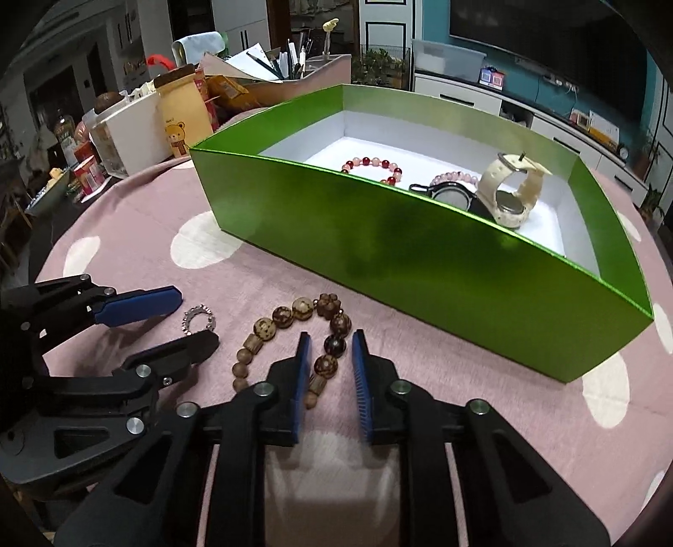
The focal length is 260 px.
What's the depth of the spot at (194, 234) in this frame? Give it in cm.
19.2 cm

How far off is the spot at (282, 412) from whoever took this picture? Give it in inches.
2.8 in

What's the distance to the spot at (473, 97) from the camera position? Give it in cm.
119.0 cm

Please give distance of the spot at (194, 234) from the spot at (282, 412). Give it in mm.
175 mm

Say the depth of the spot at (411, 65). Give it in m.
1.285 m

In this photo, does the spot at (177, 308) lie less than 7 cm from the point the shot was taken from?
no

